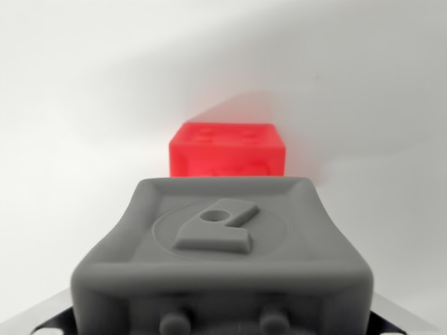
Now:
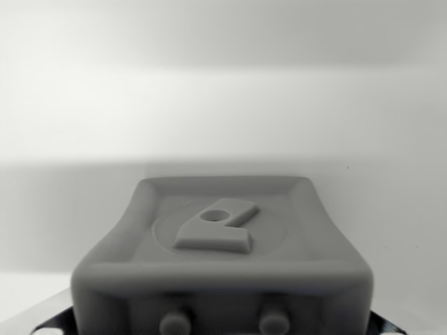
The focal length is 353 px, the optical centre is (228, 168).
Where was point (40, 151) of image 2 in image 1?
out of view
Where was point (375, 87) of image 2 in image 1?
[27, 252]
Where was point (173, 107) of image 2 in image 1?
out of view
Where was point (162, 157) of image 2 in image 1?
out of view
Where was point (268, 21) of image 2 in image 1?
out of view
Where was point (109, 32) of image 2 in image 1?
out of view
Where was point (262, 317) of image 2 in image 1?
on the gripper
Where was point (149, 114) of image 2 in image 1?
out of view
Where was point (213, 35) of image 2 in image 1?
out of view
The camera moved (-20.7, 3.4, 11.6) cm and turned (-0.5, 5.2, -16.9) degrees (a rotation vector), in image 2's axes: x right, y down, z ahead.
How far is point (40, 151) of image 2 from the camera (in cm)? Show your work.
Same point in image 1: out of view, so can't triangulate
Depth ≈ 11.2 cm
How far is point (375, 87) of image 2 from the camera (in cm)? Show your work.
Same point in image 1: (27, 252)
Lens distortion: small
Without the rotation = (27, 252) rotated by (0.5, -5.2, 16.9) degrees = (-34, 183)
Disparity in x = -34 - 375 = -409 px
Pixels from centre = -34 - 228 = -262 px
Depth = (focal length × move right - pixels from centre × move ahead) / disparity = (353 × (-20.7) - (-262) × 11.6) / (-409) = (-7307.1 - (-3039.2)) / (-409) = -4267.9 / (-409) = 10.4 cm
